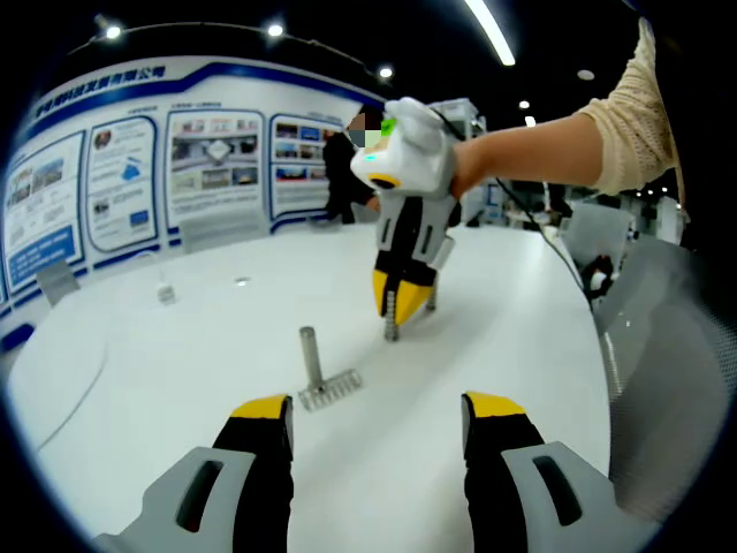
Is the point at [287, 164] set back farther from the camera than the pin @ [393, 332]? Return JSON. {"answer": true}
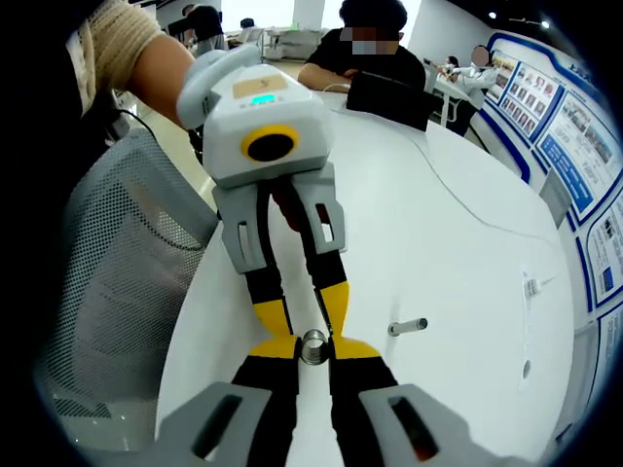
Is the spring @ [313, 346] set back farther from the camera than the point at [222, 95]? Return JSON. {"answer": true}
